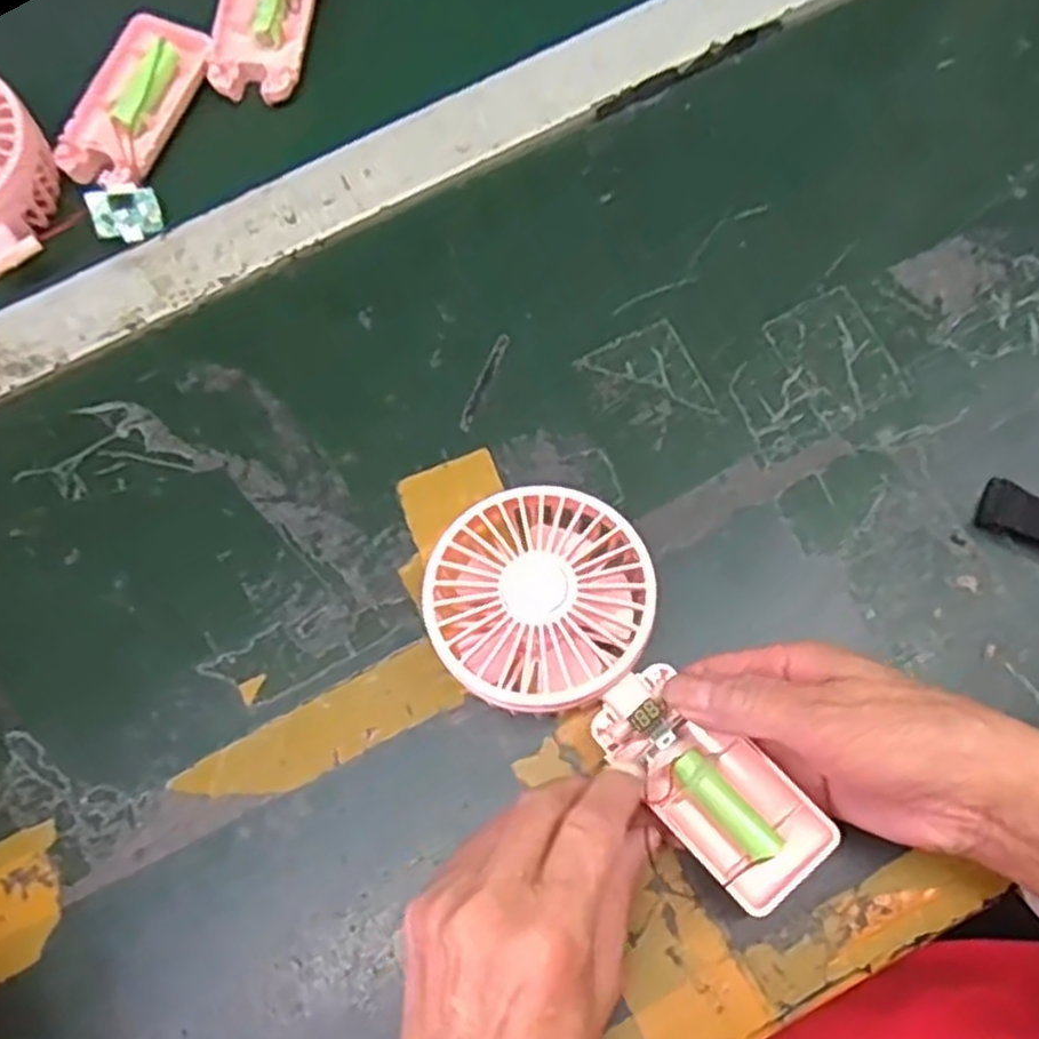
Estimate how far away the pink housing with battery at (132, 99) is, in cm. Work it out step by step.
Endpoints: (179, 23), (83, 185)
Real span ≈ 9.2 cm
Apparent span = √((179 - 83)² + (185 - 23)²) = 188 px
Focal length ≈ 860 px
Distance from the camera = focal length × real span / apparent span = 860 × 9.2 / 188 = 42.1 cm
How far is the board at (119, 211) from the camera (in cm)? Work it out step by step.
Endpoints: (88, 214), (163, 214)
Real span ≈ 3.6 cm
Apparent span = 163 - 88 = 75 px
Distance from the camera = focal length × real span / apparent span = 860 × 3.6 / 75 = 41.3 cm
